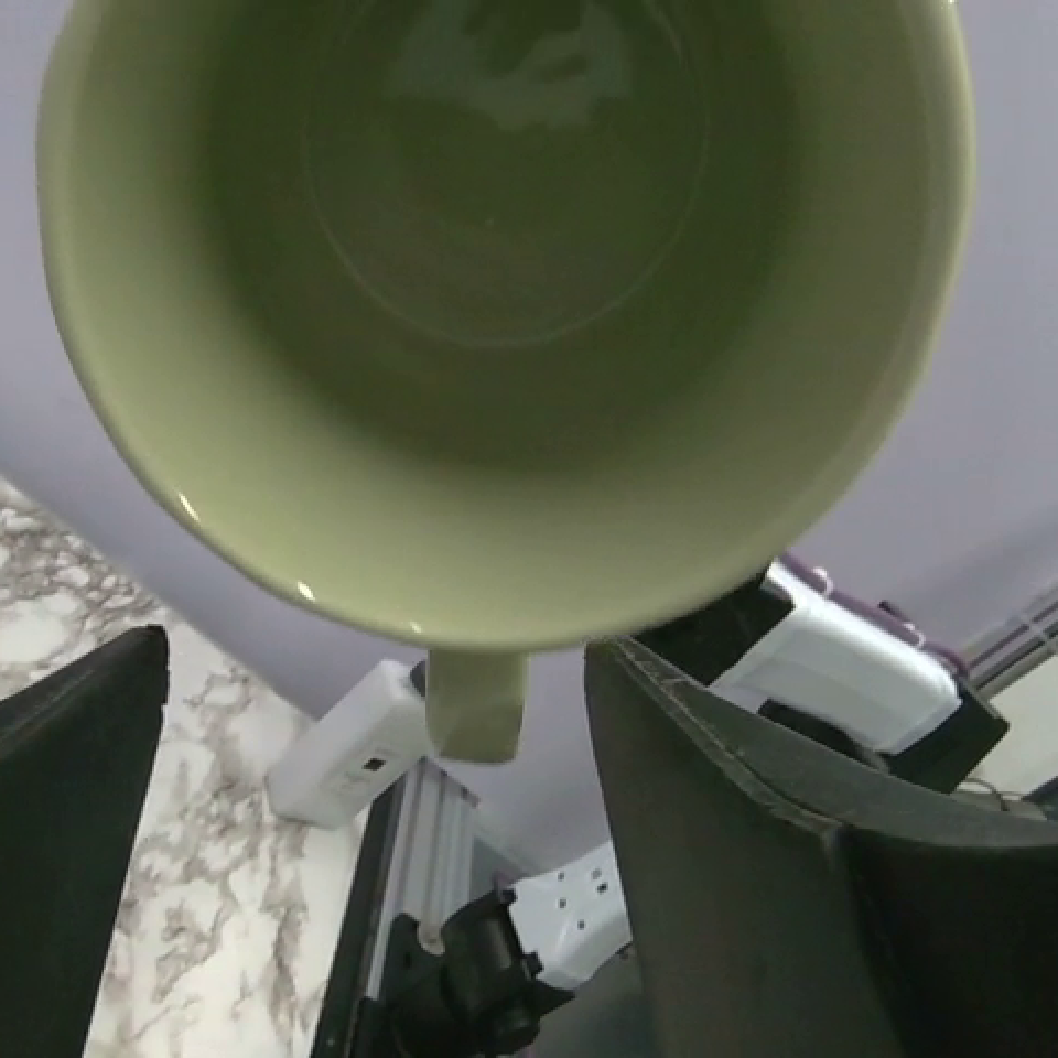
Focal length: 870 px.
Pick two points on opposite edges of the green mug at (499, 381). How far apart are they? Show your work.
Real span: about 8.8 cm
Edge pixels: (82, 381), (915, 381)
Apparent span = 915 - 82 = 833 px
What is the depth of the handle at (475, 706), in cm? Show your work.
Real span: about 1.4 cm
Edge pixels: (426, 706), (523, 706)
Apparent span = 523 - 426 = 97 px
Distance = focal length * real span / apparent span = 870 * 1.4 / 97 = 12.6 cm
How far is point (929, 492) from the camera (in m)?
0.729
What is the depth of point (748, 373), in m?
0.116
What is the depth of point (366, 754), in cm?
68.8
